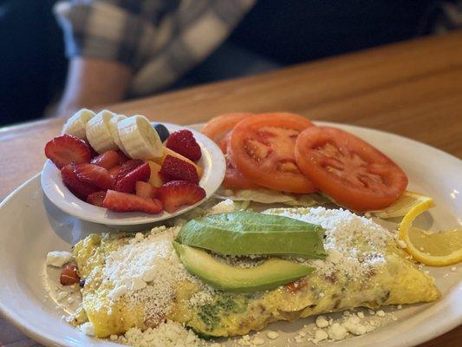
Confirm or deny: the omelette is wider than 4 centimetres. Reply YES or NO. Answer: YES
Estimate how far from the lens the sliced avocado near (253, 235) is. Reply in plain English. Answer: Looks like 47 centimetres.
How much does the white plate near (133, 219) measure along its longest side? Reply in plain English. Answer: Best guess, 11 centimetres.
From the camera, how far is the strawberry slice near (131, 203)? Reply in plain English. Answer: It's 50 centimetres away.
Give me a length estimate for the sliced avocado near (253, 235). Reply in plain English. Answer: My estimate is 8 centimetres.
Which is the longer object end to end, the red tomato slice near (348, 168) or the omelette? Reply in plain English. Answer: The bigger one is the omelette.
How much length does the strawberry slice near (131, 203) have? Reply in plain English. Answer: My estimate is 3 centimetres.
